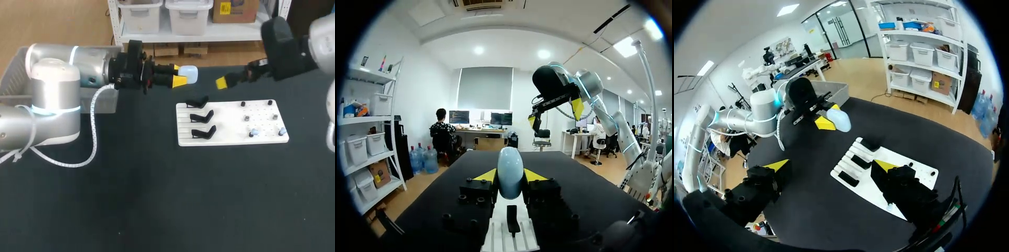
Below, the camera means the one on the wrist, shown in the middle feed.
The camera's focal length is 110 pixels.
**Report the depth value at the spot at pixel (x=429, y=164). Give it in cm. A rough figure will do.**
143 centimeters.

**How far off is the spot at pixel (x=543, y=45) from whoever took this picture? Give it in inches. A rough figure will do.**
65 inches.

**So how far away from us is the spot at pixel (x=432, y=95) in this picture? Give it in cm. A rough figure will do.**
206 centimeters.

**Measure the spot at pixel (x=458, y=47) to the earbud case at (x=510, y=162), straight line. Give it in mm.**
2611 millimeters.

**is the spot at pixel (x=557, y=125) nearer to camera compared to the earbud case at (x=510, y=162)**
No.

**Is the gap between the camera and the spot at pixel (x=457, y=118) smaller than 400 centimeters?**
Yes.

